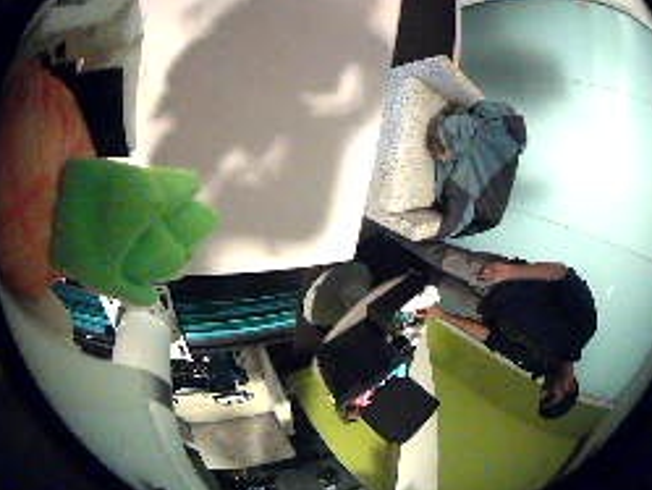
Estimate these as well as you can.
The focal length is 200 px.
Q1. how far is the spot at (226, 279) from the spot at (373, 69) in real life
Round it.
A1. ~0.42m

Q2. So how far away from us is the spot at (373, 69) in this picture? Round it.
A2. ~0.23m

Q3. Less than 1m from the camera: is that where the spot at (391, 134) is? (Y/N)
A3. Y

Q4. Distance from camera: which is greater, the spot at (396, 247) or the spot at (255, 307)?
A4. The spot at (396, 247)

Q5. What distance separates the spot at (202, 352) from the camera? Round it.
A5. ~0.36m

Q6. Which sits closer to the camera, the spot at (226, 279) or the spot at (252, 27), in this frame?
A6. The spot at (252, 27)

